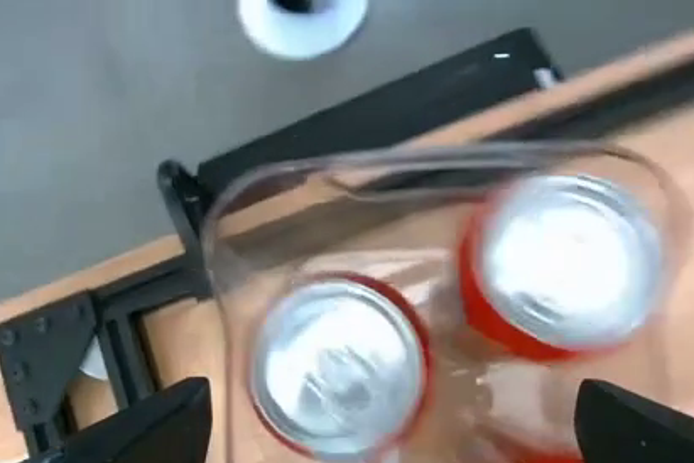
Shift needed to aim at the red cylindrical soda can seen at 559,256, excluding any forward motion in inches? right: 2.5 inches, up: 0.5 inches
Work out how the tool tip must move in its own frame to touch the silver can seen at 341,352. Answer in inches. left: 0.2 inches, down: 1.0 inches, forward: 3.3 inches
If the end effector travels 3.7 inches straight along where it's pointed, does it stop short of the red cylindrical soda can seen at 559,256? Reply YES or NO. NO
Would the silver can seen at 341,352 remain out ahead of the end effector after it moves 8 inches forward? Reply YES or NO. NO
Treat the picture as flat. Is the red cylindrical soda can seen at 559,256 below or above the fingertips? above
